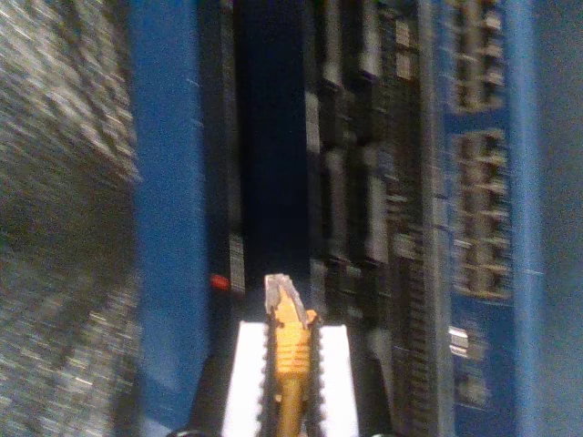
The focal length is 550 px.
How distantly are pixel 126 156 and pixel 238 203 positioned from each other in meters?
0.104

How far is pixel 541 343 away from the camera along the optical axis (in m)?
0.293

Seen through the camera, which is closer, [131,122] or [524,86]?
[524,86]

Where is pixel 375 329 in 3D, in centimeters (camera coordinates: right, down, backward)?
(4.6, 6.7, -33.2)

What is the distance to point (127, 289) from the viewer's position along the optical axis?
37.6cm

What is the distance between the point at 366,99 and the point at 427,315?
0.424 feet

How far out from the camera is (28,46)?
12.88 inches

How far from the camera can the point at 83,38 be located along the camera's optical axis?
35.2 centimetres

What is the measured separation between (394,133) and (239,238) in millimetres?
184

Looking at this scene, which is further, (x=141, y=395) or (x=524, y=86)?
(x=141, y=395)

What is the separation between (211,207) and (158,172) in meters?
0.052

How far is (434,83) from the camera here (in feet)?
0.999

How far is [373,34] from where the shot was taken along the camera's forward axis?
0.322 m

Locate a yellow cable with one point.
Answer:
(290,341)

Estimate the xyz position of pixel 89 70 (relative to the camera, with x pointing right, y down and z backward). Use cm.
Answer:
(-13.3, -9.3, -35.6)

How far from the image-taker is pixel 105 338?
36.3 cm

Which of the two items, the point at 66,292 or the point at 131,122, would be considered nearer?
the point at 66,292

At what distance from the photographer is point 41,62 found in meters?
0.333
